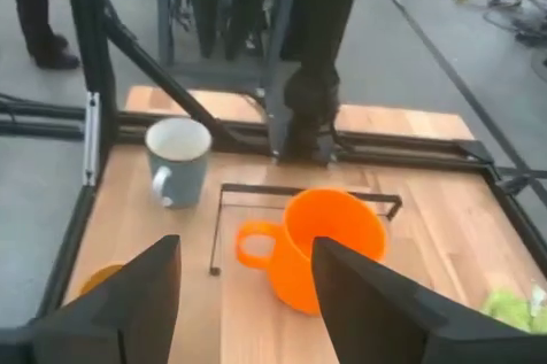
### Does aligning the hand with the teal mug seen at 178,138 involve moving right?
No.

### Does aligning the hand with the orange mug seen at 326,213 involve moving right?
Yes.

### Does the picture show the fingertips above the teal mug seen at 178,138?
No.

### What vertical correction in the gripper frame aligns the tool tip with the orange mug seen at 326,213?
8.2 centimetres down.

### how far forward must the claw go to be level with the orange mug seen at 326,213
22.1 centimetres.

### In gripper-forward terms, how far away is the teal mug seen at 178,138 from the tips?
43.7 centimetres.

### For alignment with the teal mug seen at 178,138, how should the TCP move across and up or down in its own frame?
7.0 centimetres left, 6.0 centimetres down.

